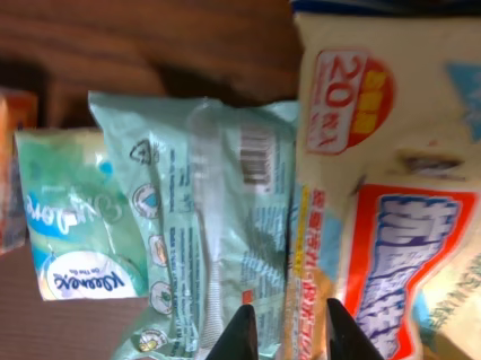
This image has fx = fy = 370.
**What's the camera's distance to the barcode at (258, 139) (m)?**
0.149m

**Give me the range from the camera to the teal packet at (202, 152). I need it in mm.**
134mm

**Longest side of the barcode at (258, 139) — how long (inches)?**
1.0in

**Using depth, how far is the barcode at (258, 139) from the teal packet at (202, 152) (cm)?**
2.6cm

